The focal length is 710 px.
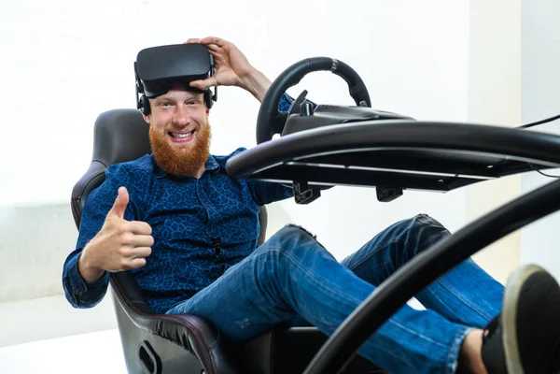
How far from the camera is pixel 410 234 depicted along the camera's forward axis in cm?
134

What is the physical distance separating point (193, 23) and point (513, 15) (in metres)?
1.70

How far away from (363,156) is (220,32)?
130 inches

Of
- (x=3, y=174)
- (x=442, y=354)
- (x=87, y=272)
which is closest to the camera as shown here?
(x=442, y=354)

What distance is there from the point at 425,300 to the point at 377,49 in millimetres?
3136

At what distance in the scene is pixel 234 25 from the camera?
4102mm

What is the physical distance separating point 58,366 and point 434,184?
226cm

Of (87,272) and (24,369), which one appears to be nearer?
(87,272)

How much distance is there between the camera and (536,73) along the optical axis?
2.78 metres

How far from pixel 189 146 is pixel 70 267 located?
55cm

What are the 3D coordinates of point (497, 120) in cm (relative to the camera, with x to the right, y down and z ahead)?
(111, -34, 364)

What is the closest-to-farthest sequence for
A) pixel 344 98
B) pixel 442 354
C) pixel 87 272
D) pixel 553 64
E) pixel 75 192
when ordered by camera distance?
1. pixel 442 354
2. pixel 87 272
3. pixel 75 192
4. pixel 553 64
5. pixel 344 98

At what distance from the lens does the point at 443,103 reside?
3.88 metres

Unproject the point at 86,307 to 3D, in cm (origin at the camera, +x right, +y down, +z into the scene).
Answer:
(-45, 28, 165)

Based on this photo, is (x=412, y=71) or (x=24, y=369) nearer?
(x=24, y=369)

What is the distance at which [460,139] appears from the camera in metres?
0.74

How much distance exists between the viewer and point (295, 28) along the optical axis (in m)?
4.35

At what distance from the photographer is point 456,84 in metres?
3.80

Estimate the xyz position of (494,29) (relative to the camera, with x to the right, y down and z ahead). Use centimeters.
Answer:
(108, -79, 358)

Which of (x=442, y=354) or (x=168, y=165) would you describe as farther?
(x=168, y=165)

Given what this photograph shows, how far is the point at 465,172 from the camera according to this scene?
0.96 m

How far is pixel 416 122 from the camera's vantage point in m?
0.75

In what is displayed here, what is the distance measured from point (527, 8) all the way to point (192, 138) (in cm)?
155
